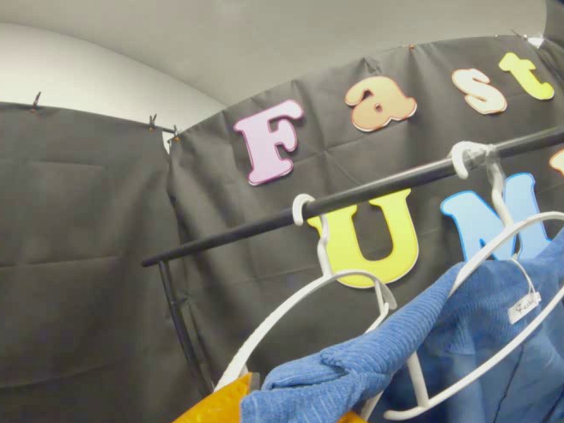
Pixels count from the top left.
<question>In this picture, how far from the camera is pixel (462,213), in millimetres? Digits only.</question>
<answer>678</answer>
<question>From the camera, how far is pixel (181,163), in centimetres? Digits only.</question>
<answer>113</answer>
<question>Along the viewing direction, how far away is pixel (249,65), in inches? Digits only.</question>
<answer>88</answer>
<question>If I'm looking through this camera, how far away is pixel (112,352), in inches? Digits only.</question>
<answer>23</answer>
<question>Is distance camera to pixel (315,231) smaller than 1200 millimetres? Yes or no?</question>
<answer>Yes.</answer>
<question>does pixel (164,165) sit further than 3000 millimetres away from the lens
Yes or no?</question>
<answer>No.</answer>
